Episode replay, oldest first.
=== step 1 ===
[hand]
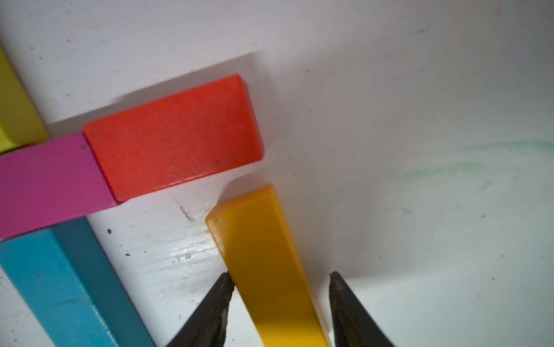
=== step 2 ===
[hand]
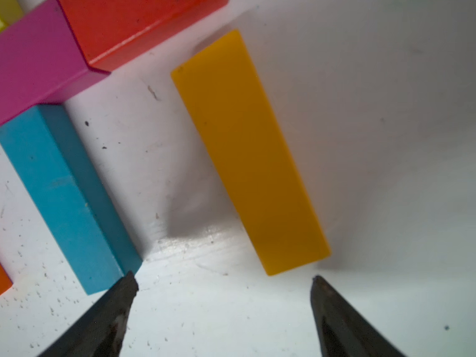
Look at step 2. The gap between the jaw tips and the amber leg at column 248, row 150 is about 6.0 cm.
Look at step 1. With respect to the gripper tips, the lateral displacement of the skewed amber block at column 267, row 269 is 0.4 cm to the left.
